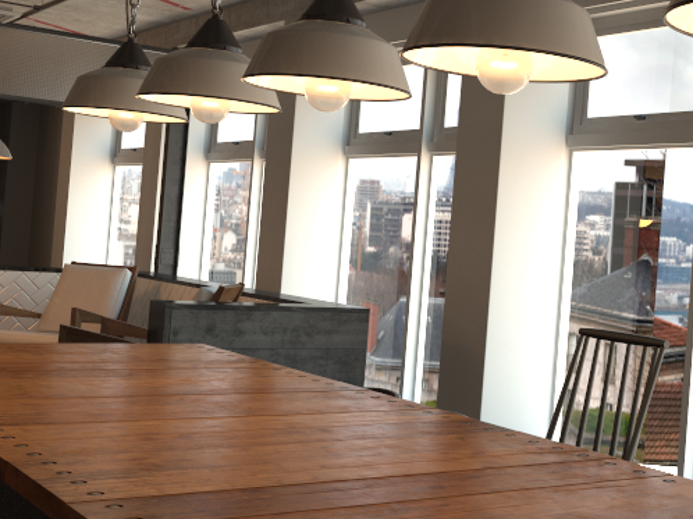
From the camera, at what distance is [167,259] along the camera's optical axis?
10703mm

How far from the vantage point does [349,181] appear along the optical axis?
9199 millimetres

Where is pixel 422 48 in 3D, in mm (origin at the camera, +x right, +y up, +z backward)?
(124, 345, -1904)

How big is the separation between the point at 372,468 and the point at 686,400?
374 centimetres

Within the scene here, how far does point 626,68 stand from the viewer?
21.0ft

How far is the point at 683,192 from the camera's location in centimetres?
589

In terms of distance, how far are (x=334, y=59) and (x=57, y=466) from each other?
0.93 m

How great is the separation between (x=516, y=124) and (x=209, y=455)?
4428 millimetres

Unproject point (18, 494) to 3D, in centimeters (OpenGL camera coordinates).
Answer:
(-59, -44, -240)

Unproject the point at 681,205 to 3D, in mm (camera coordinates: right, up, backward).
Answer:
(1747, 285, -5909)

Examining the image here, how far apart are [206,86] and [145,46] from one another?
7.72 m

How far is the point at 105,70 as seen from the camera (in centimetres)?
368

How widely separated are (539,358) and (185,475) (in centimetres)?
468

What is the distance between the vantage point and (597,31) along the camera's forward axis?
21.7 ft

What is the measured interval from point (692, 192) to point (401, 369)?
2.93 meters

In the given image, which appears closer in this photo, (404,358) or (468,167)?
(468,167)

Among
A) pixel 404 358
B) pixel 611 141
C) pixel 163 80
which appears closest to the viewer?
pixel 163 80

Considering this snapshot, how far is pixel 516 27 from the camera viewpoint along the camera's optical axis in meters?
1.84

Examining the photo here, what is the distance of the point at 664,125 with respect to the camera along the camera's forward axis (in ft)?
19.8

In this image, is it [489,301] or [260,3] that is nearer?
[489,301]

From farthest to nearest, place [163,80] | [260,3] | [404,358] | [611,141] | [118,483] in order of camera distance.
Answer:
[260,3] > [404,358] > [611,141] > [163,80] > [118,483]

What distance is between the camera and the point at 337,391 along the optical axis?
11.3ft

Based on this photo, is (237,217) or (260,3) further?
(237,217)
